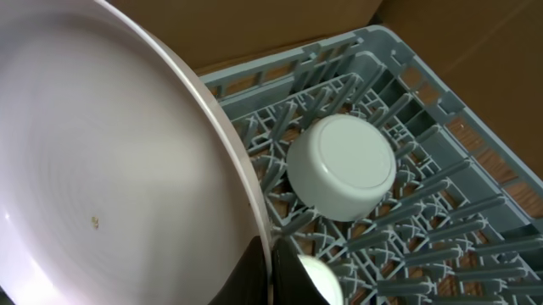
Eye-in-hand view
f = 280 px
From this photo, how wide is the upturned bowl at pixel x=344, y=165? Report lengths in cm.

10.2

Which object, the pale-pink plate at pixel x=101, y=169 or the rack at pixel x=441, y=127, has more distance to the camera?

rack

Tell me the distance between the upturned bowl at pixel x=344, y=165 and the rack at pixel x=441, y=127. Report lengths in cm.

20.0

